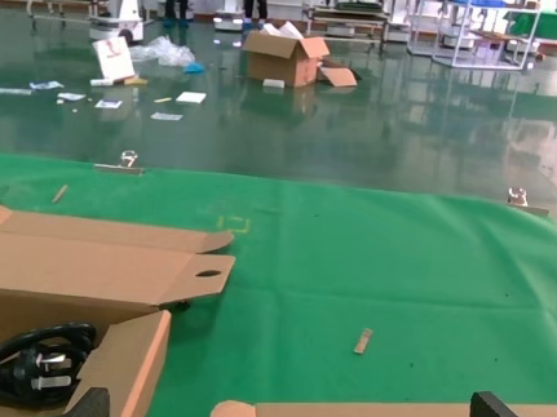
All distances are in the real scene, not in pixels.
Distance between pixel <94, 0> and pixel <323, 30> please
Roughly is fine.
2.4 meters
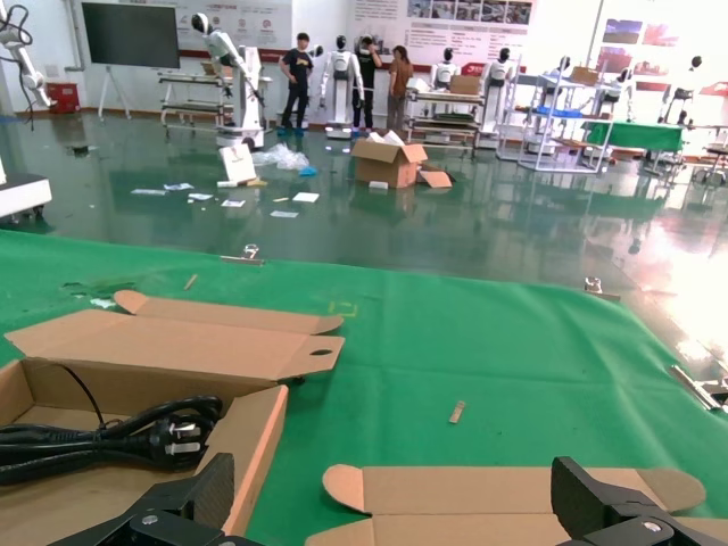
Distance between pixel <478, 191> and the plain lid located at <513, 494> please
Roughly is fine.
4.0 meters
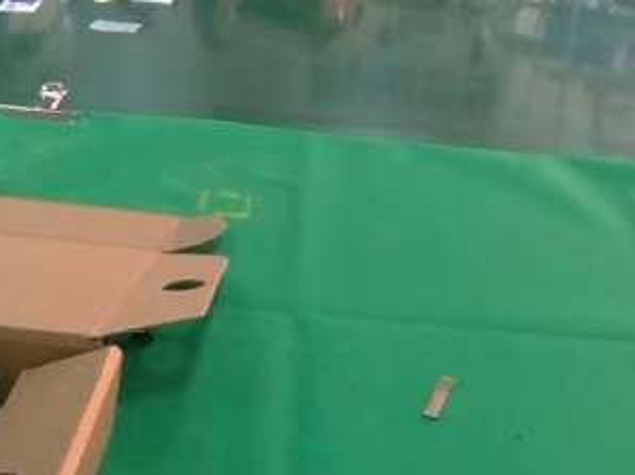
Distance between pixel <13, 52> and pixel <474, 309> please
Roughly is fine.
2.7 meters
